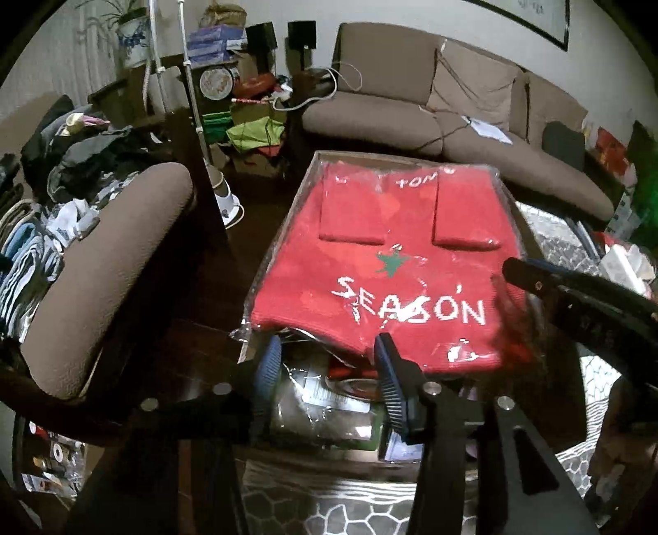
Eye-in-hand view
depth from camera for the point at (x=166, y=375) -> around 65.2cm
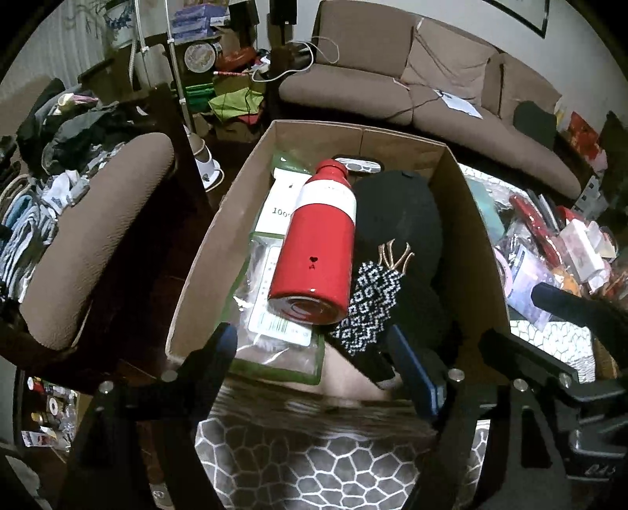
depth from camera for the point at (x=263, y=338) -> around 22.6cm
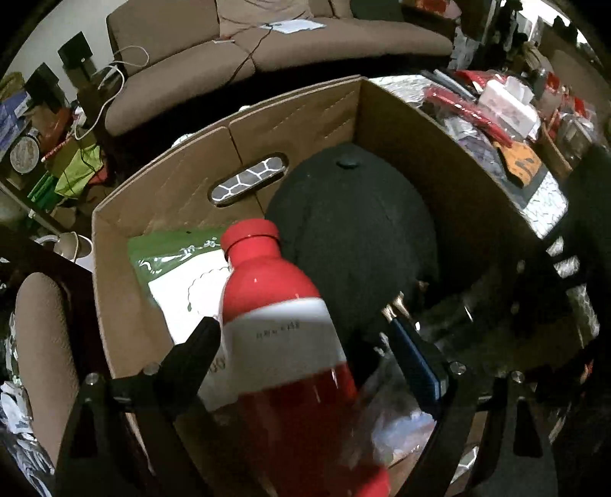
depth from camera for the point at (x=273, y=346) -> around 10.8cm
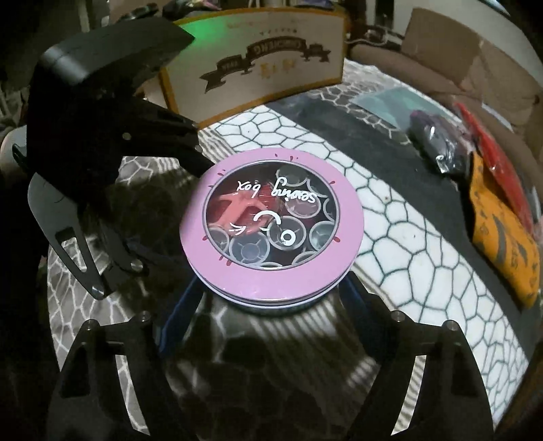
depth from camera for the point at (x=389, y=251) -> around 15.2cm
